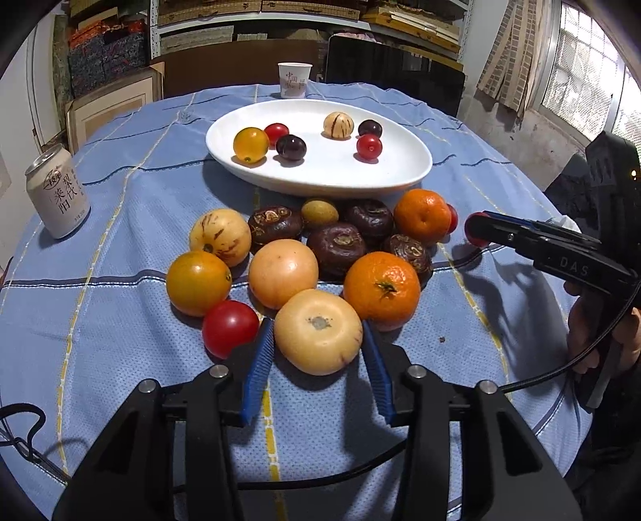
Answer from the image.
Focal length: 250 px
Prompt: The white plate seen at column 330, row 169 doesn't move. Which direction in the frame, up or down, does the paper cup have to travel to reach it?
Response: down

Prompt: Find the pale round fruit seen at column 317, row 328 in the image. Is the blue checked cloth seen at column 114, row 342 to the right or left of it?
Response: left

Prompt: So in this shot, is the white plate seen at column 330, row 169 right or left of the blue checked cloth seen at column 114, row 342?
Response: right

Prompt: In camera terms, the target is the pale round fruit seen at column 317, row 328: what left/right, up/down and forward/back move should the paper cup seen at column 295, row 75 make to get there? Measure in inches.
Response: 1.8 to the right; 16.4 down; 11.3 back

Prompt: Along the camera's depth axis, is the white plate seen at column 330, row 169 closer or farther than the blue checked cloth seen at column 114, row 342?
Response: farther

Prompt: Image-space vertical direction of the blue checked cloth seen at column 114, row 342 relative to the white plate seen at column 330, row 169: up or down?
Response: down

